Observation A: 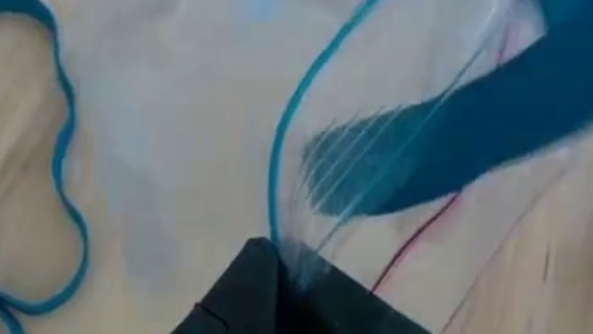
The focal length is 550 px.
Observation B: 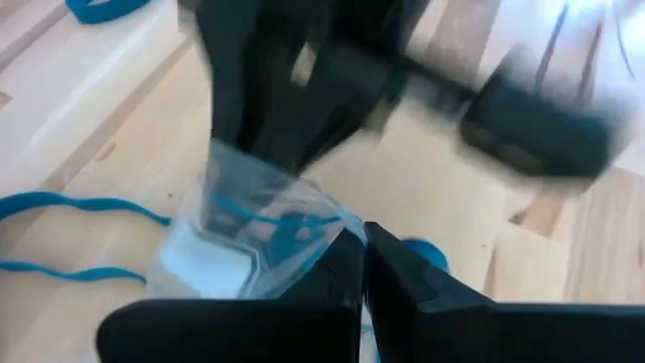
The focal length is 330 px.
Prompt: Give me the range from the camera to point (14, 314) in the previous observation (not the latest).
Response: Around 8 in.

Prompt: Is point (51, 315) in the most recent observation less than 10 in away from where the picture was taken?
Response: Yes.

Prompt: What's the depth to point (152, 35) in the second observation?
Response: Around 11 in.

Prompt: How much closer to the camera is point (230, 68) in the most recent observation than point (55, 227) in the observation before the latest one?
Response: 5 in.

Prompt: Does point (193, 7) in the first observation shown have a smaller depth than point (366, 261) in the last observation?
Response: No.

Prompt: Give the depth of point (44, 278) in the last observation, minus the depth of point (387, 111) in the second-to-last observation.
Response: -4 in.

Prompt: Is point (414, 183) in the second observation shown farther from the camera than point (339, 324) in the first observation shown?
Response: Yes.

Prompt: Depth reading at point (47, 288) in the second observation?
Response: Around 7 in.

